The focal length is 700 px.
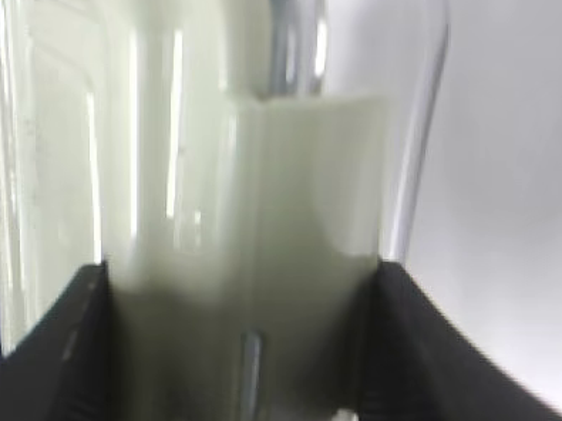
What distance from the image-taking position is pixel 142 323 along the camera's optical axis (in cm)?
10.4

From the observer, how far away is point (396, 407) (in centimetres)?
9.1

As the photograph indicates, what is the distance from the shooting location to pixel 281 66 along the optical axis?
0.09 metres

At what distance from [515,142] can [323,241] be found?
0.416 ft

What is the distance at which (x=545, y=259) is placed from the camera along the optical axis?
201 millimetres

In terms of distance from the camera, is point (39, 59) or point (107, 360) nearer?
point (107, 360)

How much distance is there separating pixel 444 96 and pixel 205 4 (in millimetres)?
151

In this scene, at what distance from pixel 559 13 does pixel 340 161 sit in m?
0.13

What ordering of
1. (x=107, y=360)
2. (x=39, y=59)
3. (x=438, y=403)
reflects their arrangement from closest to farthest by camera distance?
1. (x=438, y=403)
2. (x=107, y=360)
3. (x=39, y=59)

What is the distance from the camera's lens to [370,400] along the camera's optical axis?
103 millimetres

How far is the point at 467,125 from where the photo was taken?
219mm

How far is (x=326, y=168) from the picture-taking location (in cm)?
9.4

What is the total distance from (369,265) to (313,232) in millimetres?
15

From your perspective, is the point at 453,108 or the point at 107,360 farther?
the point at 453,108

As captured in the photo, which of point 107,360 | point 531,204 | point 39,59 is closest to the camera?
point 107,360

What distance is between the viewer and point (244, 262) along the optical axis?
0.09 metres

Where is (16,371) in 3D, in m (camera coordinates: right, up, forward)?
(-0.031, -0.019, 0.082)

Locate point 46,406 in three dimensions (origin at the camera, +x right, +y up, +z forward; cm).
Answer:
(-2.5, -2.1, 7.5)

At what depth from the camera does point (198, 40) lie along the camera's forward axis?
8.9 centimetres

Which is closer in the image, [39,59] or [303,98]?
[303,98]

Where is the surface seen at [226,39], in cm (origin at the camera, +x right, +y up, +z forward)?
(-0.7, 2.2, 8.7)

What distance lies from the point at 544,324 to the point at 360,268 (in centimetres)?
11.6
